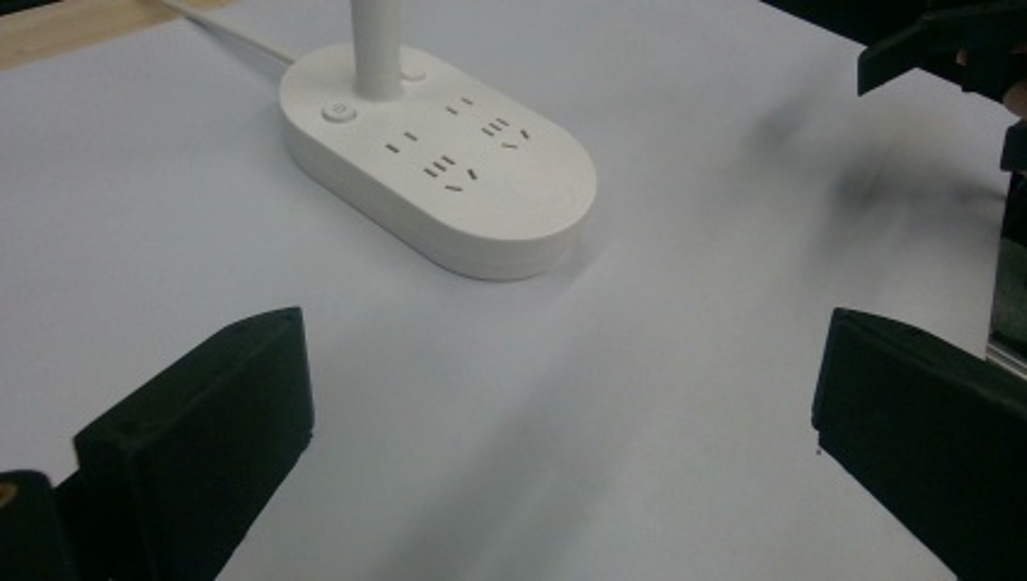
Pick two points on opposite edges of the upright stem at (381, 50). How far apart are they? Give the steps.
Real size ≈ 2.2 cm
Edge pixels: (354, 50), (400, 50)
Size in the image = 400 − 354 = 46 px
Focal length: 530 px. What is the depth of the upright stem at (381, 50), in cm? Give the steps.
Distance from the camera = focal length × real size ÷ size in the image = 530 × 2.2 ÷ 46 = 25.3 cm
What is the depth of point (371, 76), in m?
0.258
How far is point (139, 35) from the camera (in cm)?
32.0
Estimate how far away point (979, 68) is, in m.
0.287
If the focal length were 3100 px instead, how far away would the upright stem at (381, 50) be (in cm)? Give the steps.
Distance from the camera = focal length × real size ÷ size in the image = 3100 × 2.2 ÷ 46 = 148.3 cm
